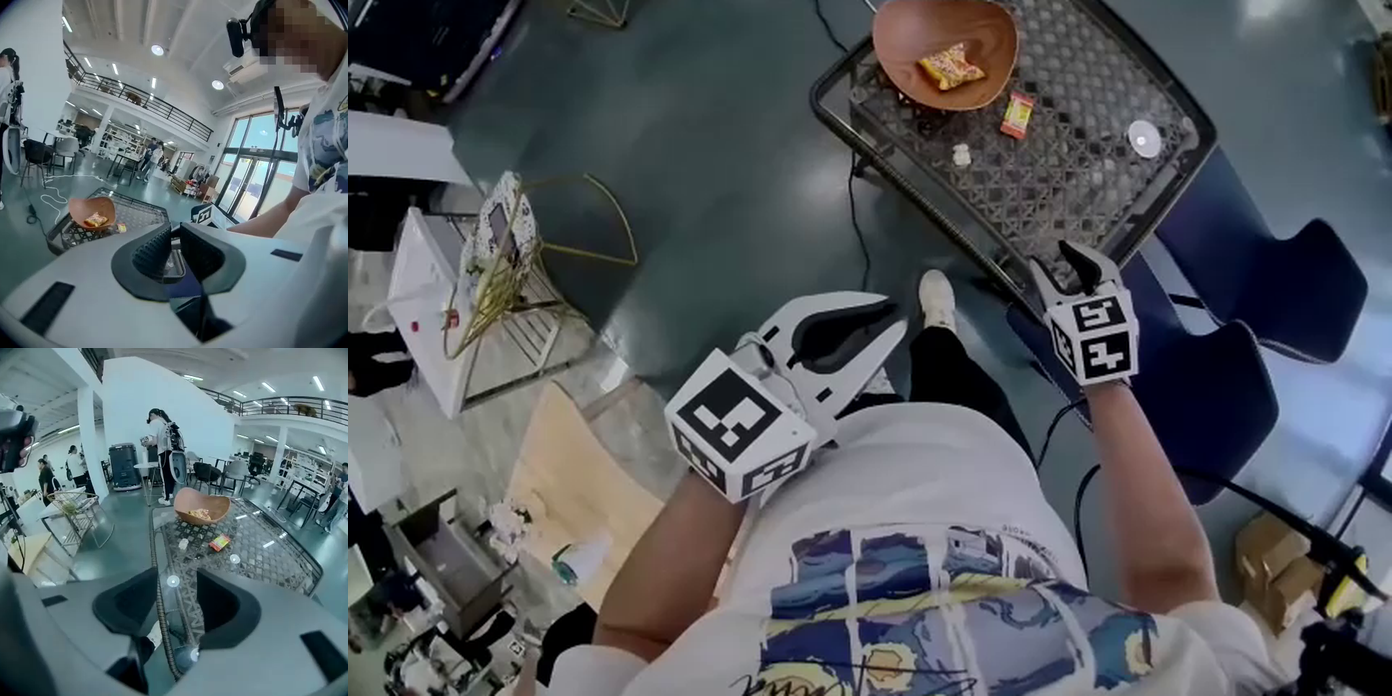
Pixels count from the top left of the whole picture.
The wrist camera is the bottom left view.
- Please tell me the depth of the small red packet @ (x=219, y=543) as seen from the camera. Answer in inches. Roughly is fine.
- 14 inches
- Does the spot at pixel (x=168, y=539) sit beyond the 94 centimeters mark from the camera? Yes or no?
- no
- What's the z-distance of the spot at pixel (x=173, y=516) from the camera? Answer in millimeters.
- 520 millimeters
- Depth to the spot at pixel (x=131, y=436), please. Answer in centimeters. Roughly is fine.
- 223 centimeters
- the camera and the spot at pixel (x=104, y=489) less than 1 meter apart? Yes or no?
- no
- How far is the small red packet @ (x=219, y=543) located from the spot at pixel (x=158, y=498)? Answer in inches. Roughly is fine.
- 73 inches
